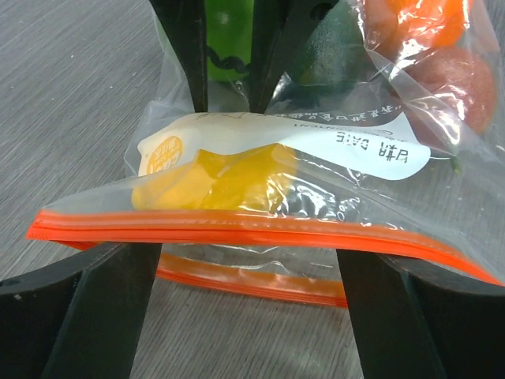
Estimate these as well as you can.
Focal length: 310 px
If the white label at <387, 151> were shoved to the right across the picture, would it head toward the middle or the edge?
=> the edge
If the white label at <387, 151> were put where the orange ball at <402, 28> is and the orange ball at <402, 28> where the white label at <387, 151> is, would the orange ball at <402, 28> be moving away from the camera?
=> no
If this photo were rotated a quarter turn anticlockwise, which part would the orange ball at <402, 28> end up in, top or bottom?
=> top
